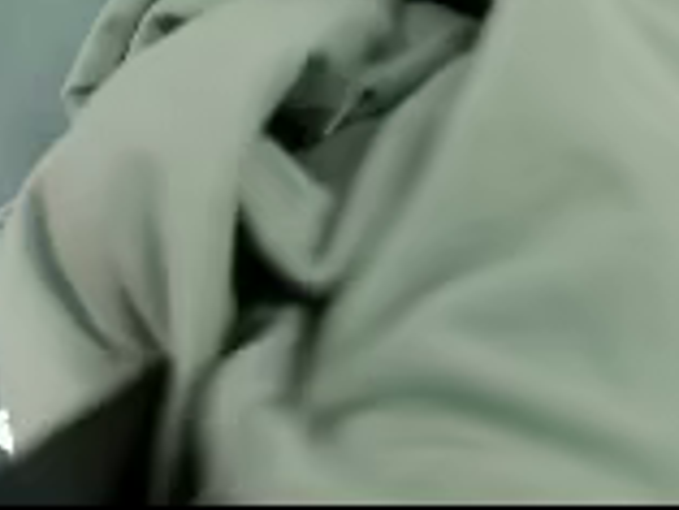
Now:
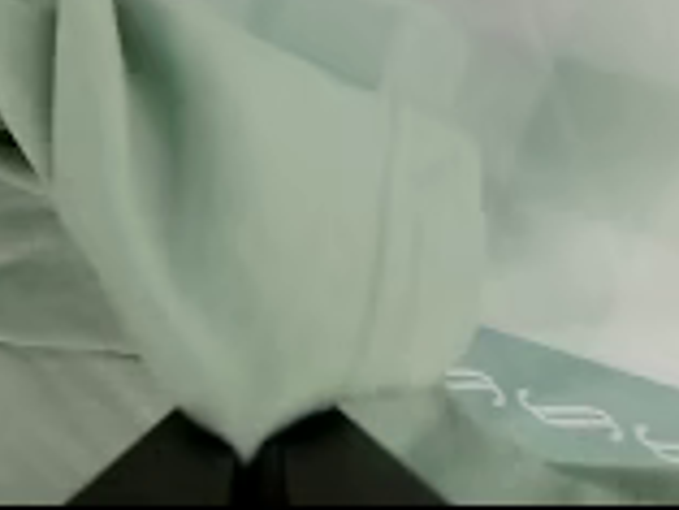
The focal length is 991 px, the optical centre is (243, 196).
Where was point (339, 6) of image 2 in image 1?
out of view
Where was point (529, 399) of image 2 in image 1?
out of view
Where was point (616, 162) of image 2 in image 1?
out of view
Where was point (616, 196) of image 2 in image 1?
out of view
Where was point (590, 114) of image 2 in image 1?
out of view
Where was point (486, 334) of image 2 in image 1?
out of view
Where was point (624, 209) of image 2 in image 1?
out of view
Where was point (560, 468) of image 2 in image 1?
out of view
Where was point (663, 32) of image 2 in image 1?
out of view
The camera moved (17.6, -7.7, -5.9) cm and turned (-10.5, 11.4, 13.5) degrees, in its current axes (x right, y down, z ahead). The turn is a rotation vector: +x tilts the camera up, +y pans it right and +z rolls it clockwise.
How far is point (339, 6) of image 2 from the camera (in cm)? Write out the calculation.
In image 1: out of view, so can't triangulate
Depth by eye ≈ 25.5 cm
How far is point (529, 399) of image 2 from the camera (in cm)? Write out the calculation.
In image 1: out of view, so can't triangulate
Depth by eye ≈ 29.3 cm
